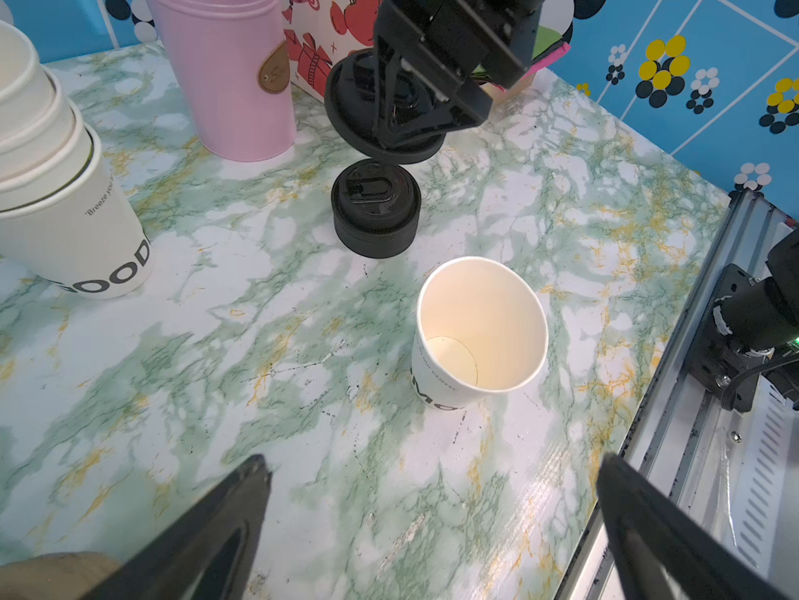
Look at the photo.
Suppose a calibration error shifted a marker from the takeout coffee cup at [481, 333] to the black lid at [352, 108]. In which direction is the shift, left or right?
Left.
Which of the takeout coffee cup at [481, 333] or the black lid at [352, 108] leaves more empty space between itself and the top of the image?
The takeout coffee cup.
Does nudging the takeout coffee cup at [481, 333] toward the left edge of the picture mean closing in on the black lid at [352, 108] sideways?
Yes.
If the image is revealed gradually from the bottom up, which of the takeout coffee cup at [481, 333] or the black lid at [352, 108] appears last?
The black lid.
